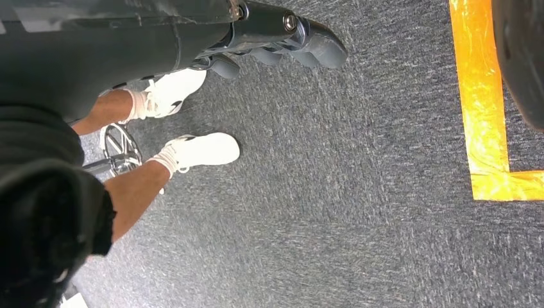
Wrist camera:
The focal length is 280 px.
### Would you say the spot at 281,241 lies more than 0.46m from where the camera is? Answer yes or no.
yes

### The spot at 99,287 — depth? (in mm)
Close to 1935mm.

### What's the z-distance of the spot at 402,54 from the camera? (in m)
0.538m from the camera.

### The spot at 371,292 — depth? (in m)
The camera is 0.738m from the spot at 371,292.

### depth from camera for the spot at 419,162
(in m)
I'd estimate 0.579m.

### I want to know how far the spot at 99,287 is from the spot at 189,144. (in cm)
I'd say 173.0cm.

